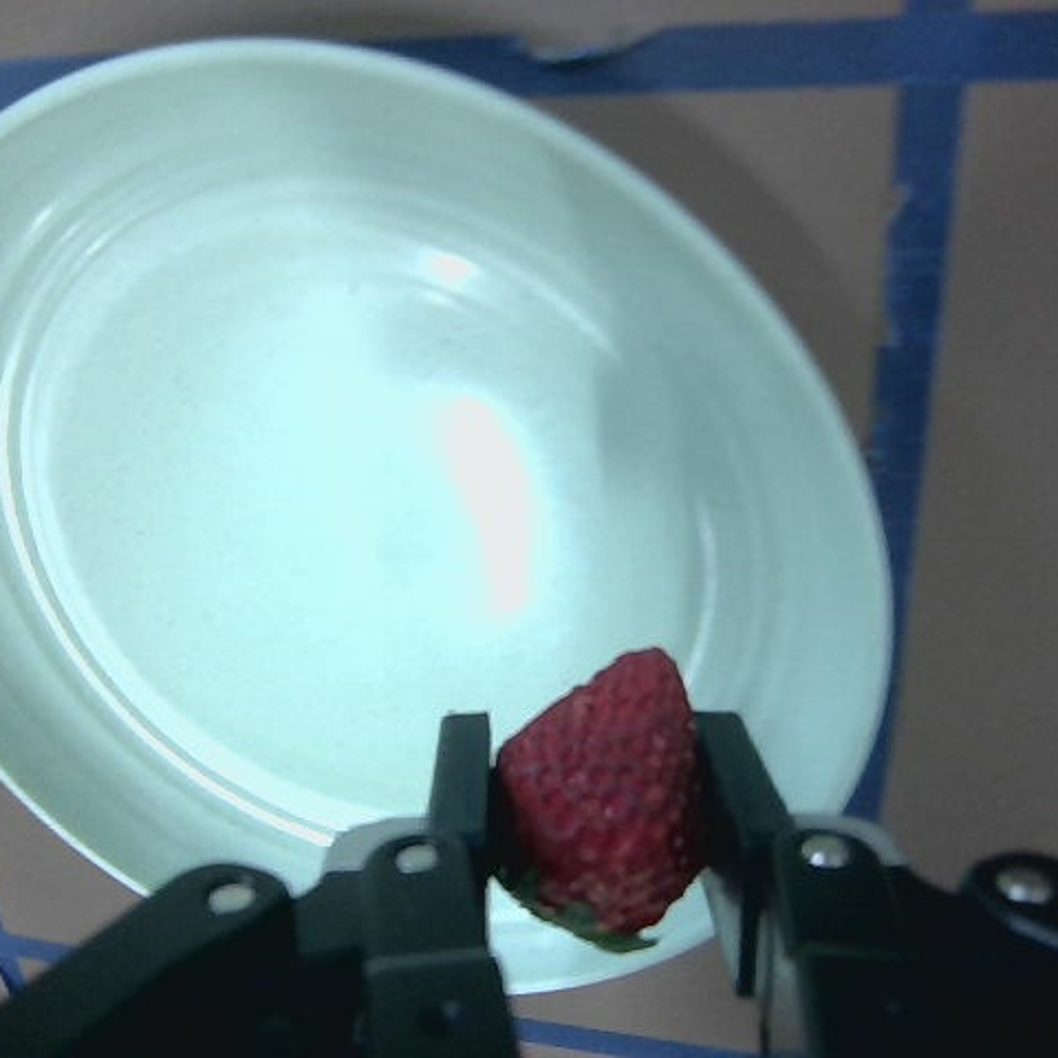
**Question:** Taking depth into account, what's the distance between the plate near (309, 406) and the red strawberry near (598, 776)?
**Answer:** 3.7 inches

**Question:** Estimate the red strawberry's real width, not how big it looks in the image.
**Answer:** 1.0 inches

